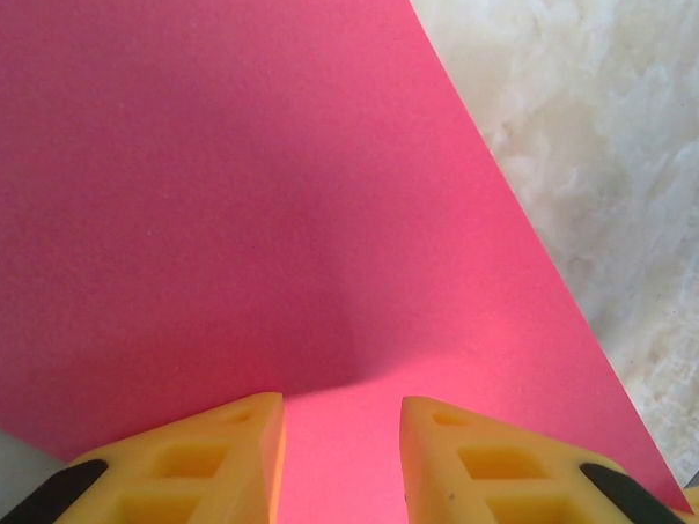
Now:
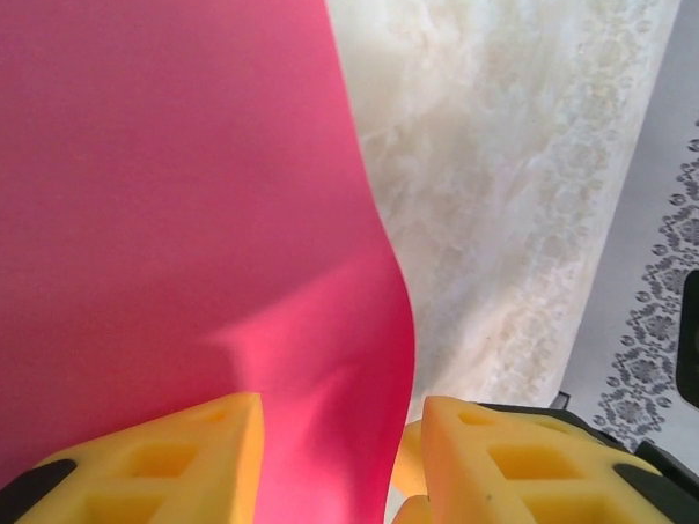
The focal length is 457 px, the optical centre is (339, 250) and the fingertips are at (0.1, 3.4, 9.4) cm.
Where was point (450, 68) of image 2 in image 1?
[569, 53]
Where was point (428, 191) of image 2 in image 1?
[547, 195]
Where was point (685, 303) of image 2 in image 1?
out of view
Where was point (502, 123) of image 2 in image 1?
[640, 111]
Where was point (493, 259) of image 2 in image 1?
[634, 270]
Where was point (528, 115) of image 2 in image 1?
[674, 98]
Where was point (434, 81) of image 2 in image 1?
[549, 70]
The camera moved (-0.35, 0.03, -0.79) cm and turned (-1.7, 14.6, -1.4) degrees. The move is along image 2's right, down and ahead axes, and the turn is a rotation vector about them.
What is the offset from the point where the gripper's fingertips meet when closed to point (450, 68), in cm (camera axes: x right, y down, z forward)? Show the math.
Match in image 1: (569, 53)
Lens distortion: small
Corrected for the turn = (569, 53) rotated by (1.7, -14.6, 1.4) degrees = (443, 59)
Parallax in y = 59 − 68 = -9 px, too small to triangulate
Depth by eye ≈ 14.1 cm
Right of the camera = (x − centre x) × depth / focal length = (450 − 339) × 14.1 / 457 = 3.4 cm
Down from the camera = (y − centre y) × depth / focal length = (68 − 250) × 14.1 / 457 = -5.6 cm
Offset = (right, down, depth) − fingertips = (3.4, -5.6, 14.1) − (0.1, 3.4, 9.4) = (3.3, -9.0, 4.7) cm
If I closed now, would that point be between the fingertips? no
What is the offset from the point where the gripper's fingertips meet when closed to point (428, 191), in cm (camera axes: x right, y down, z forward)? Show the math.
Match in image 1: (547, 195)
Lens distortion: small
Corrected for the turn = (547, 195) rotated by (1.7, -14.6, 1.4) degrees = (420, 189)
Parallax in x = 420 − 428 = -8 px, too small to triangulate
Depth by eye ≈ 15.3 cm
Right of the camera = (x − centre x) × depth / focal length = (428 − 339) × 15.3 / 457 = 3.0 cm
Down from the camera = (y − centre y) × depth / focal length = (191 − 250) × 15.3 / 457 = -2.0 cm
Offset = (right, down, depth) − fingertips = (3.0, -2.0, 15.3) − (0.1, 3.4, 9.4) = (2.9, -5.4, 5.9) cm
If I closed now, would that point be between the fingertips? no
